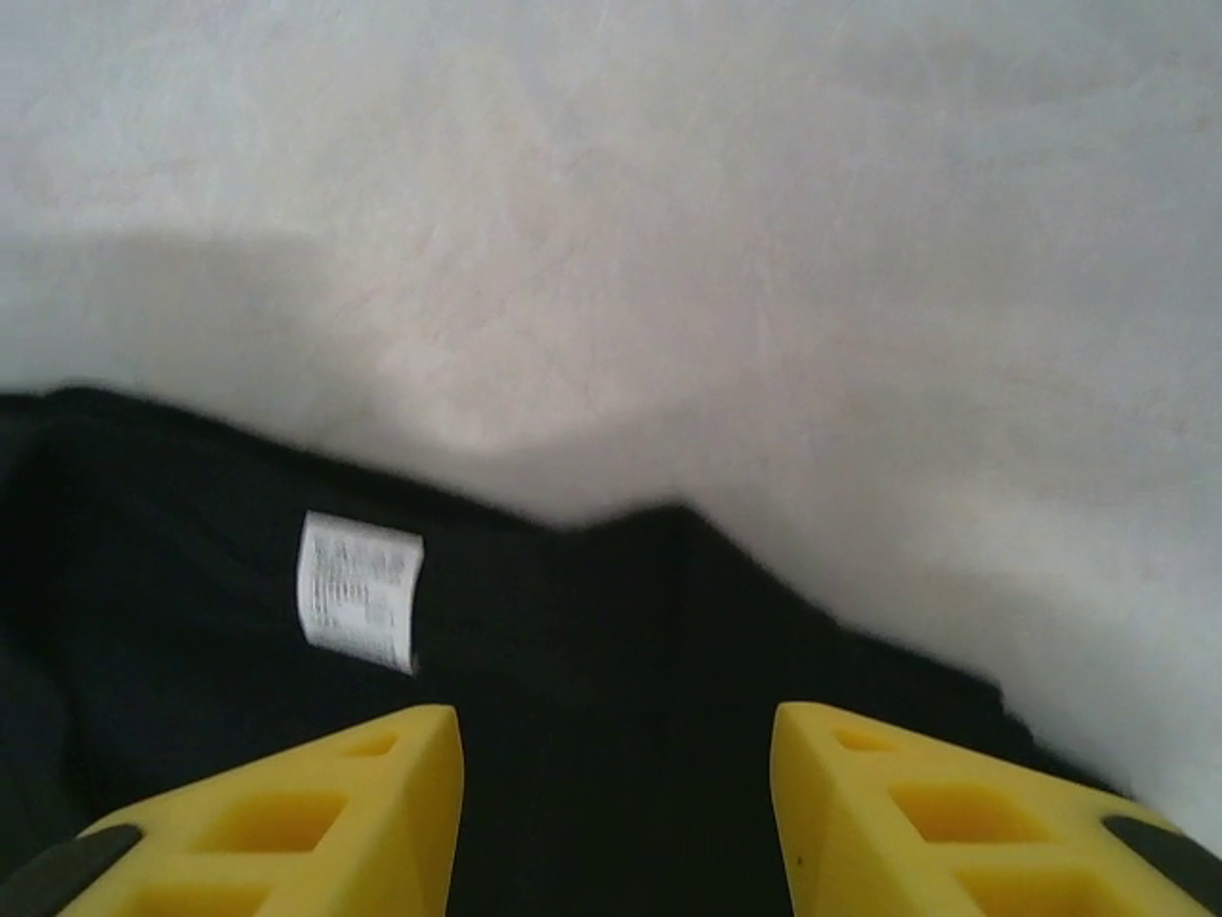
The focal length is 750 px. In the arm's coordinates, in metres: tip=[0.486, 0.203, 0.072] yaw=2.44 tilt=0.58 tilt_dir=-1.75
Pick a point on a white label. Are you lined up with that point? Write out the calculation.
White label: at (359, 591)
Where the gripper would land: (697, 655)
Error right in the picture: about -0.071 m
Error up in the picture: about 0.011 m
Picture right, in the arm's axes = (cos(yaw), sin(yaw)) = (cos(2.44), sin(2.44)) = (-0.764, 0.645)
Picture up, in the arm's axes = (-sin(yaw), cos(yaw)) = (-0.645, -0.764)
Move = error right * picture right + error up * picture up = -0.071 * (-0.764, 0.645) + 0.011 * (-0.645, -0.764) = (0.047, -0.054) m
Goal = tip + move = (0.486, 0.203) + (0.047, -0.054) = (0.533, 0.149) m
Distance to move = sqrt(0.047^2 + (-0.054)^2) = 0.072 m
Lined up (within 0.02 m)? 0.072 >= 0.02, so no
